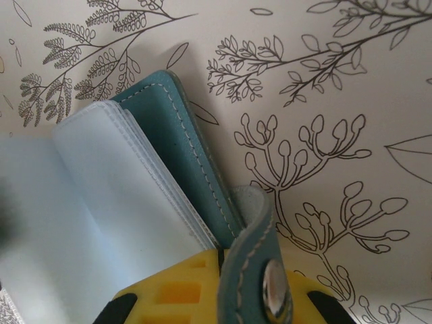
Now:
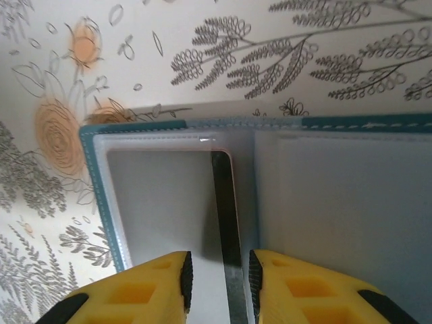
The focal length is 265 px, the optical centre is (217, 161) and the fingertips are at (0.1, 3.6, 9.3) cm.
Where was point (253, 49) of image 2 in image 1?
[47, 91]
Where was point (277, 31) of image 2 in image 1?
[51, 75]
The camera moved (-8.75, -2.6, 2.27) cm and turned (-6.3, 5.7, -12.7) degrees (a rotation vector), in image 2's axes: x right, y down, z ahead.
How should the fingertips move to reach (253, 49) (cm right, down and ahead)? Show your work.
Same point in image 1: (47, 91)
Lens distortion: small
With the camera's turn undone = (47, 91) rotated by (6.3, -5.7, 12.7) degrees = (24, 9)
Parallax in x = 24 - 253 = -229 px
Pixels from centre = 24 - 217 = -193 px
Depth = (focal length * move right - pixels from centre * move ahead) / parallax = (265 * (-8.75) - (-193) * 2.27) / (-229) = (-2318.75 - (-438.11)) / (-229) = -1880.64 / (-229) = 8.2 cm
Right of the camera = (x - centre x) * depth / focal length = (253 - 217) * 8.2 / 265 = 1.1 cm
Down from the camera = (y - centre y) * depth / focal length = (49 - 161) * 8.2 / 265 = -3.5 cm
Offset = (right, down, depth) - fingertips = (1.1, -3.5, 8.2) - (0.1, 3.6, 9.3) = (1.0, -7.1, -1.1) cm
Between the fingers? no
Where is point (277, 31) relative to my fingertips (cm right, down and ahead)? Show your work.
Same point in image 1: (51, 75)
Lens distortion: small
With the camera's turn undone = (51, 75) rotated by (6.3, -5.7, 12.7) degrees = (32, -8)
Parallax in x = 32 - 277 = -245 px
Pixels from centre = 32 - 217 = -185 px
Depth = (focal length * move right - pixels from centre * move ahead) / parallax = (265 * (-8.75) - (-185) * 2.27) / (-245) = (-2318.75 - (-419.95)) / (-245) = -1898.8 / (-245) = 7.8 cm
Right of the camera = (x - centre x) * depth / focal length = (277 - 217) * 7.8 / 265 = 1.8 cm
Down from the camera = (y - centre y) * depth / focal length = (31 - 161) * 7.8 / 265 = -3.8 cm
Offset = (right, down, depth) - fingertips = (1.8, -3.8, 7.8) - (0.1, 3.6, 9.3) = (1.7, -7.4, -1.5) cm
Between the fingers? no
